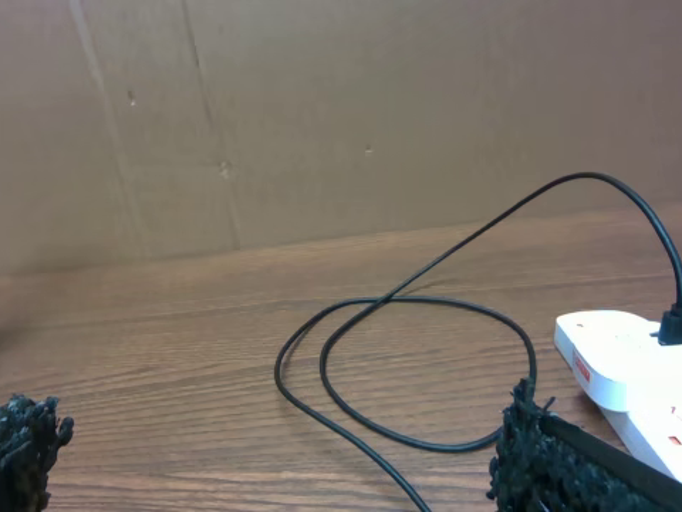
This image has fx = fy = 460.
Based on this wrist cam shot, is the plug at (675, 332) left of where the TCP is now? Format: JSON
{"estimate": false}
